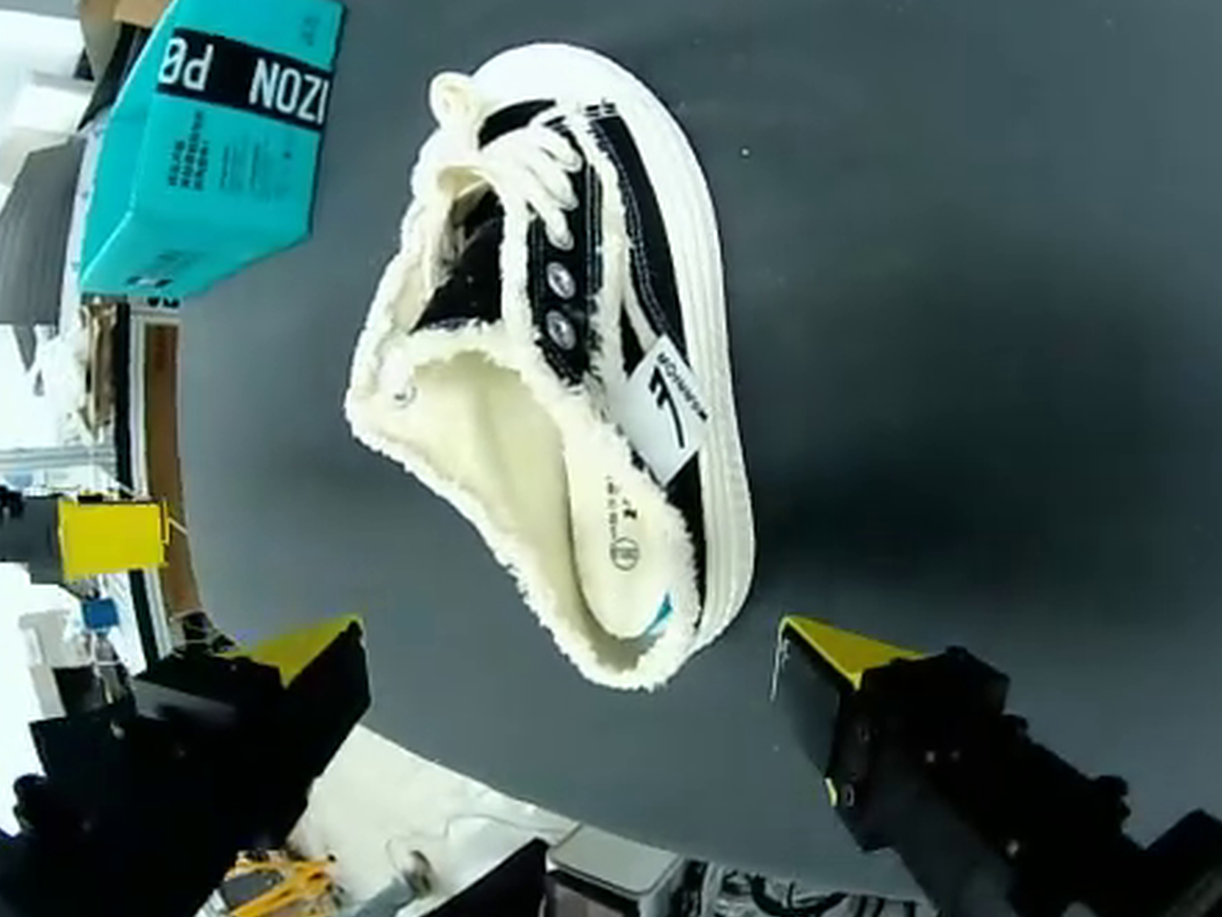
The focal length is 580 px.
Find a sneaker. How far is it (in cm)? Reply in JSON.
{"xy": [555, 364], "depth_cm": 14.8}
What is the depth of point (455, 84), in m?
0.19
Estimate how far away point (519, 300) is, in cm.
14.9
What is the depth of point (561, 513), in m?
0.22
